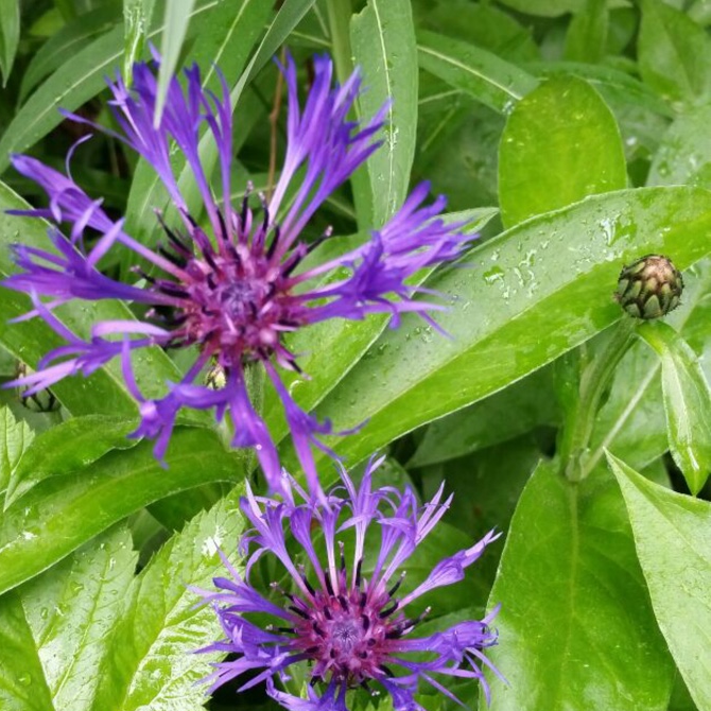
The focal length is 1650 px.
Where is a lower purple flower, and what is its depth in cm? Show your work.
Location: (346, 606)
Edge pixels: (223, 555), (499, 676)
Size in pixels = sqrt((499 - 223)**2 + (676 - 555)**2) = 301 px
Physical size ~ 4.8 cm
Distance from the camera = focal length * physical size / size in pixels = 1650 * 4.8 / 301 = 26.3 cm
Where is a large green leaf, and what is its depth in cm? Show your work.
Location: (557, 150)
Edge pixels: (504, 224), (597, 94)
Size in pixels = sqrt((597 - 504)**2 + (224 - 94)**2) = 160 px
Physical size ~ 2.8 cm
Distance from the camera = focal length * physical size / size in pixels = 1650 * 2.8 / 160 = 28.9 cm
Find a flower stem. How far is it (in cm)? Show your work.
Location: (593, 400)
Edge pixels: (566, 474), (623, 317)
Size in pixels = sqrt((623 - 566)**2 + (474 - 317)**2) = 167 px
Physical size ~ 2.8 cm
Distance from the camera = focal length * physical size / size in pixels = 1650 * 2.8 / 167 = 27.7 cm
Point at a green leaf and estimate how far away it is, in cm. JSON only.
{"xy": [157, 663], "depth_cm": 25.3}
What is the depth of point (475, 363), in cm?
26.7
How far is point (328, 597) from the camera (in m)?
0.267
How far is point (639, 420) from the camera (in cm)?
29.9
